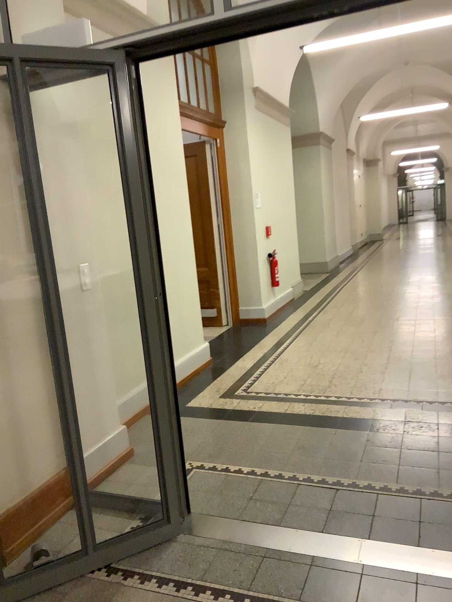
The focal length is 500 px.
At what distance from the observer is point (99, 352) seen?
2.11m

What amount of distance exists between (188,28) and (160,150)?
7.63 feet

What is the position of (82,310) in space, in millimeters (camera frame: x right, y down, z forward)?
(-578, 65, 2037)

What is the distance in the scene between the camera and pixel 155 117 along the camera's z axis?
13.9ft

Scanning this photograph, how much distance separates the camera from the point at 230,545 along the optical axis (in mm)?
2174

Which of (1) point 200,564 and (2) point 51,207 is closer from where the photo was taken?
(2) point 51,207

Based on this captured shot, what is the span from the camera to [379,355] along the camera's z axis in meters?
4.66

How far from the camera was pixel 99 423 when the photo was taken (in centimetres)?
241

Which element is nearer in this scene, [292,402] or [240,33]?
[240,33]

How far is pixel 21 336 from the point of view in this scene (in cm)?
219

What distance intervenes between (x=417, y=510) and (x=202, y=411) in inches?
70.9

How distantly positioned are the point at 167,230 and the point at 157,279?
2.19 metres

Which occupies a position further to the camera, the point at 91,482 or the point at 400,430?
the point at 400,430

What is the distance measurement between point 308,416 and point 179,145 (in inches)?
103

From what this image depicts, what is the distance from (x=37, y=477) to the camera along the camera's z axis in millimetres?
2035

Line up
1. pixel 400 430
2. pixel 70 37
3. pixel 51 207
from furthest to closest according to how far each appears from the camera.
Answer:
pixel 400 430, pixel 70 37, pixel 51 207

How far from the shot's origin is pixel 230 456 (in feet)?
9.88

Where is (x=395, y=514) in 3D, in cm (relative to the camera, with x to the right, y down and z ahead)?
(78, 101, 229)

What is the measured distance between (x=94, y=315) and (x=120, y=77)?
0.95 m

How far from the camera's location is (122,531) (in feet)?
7.84

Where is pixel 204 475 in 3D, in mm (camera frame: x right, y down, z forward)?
(-113, 1011, 2807)

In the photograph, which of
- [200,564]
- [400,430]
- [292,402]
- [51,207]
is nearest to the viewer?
[51,207]

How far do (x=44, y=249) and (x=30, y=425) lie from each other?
2.62 feet
